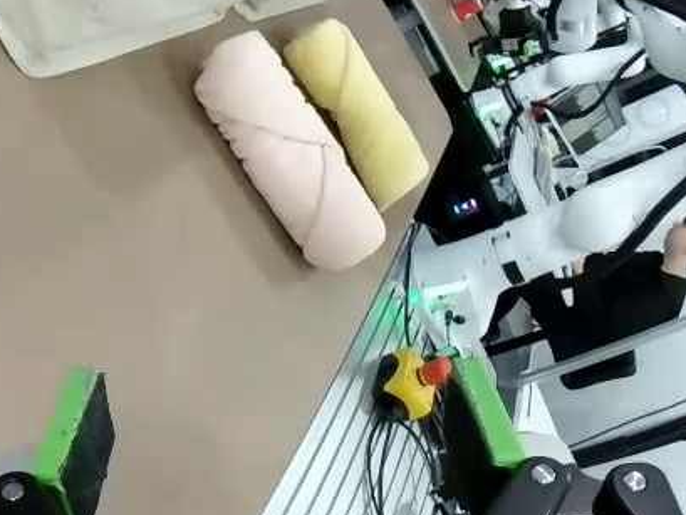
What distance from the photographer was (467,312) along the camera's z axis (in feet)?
3.526

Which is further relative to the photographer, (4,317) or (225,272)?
(225,272)

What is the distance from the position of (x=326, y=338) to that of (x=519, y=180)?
1.775 metres

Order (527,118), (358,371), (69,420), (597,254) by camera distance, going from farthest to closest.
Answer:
(527,118), (597,254), (358,371), (69,420)

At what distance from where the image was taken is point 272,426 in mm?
433

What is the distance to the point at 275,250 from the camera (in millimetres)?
510

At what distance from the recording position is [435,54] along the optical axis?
2.058 meters

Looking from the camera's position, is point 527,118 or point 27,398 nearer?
point 27,398

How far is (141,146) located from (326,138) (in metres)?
0.162

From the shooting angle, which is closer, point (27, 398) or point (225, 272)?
point (27, 398)

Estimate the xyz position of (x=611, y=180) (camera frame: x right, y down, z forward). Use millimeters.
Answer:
(443, -118, 930)

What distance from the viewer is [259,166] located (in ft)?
1.587

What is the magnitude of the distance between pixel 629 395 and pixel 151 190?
2.650m

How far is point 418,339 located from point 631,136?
9.612 ft

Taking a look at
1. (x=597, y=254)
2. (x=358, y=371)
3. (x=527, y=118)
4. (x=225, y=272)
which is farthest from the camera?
(x=527, y=118)

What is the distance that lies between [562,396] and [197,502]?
268.0cm

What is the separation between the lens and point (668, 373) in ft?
8.195

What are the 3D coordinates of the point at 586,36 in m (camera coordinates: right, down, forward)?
(0.489, -0.421, 1.079)

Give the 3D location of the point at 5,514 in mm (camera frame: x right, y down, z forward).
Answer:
(-55, 45, 85)

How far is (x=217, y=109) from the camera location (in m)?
0.465

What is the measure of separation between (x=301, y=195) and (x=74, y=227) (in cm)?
20.0

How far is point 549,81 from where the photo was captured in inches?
76.68

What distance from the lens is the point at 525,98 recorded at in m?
2.028
